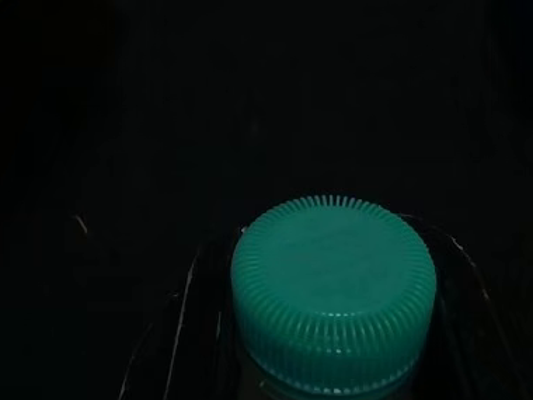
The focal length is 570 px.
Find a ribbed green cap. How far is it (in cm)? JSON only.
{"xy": [334, 296], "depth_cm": 6.7}
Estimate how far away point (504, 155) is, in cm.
73.8
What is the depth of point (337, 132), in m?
0.726
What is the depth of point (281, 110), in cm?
72.6
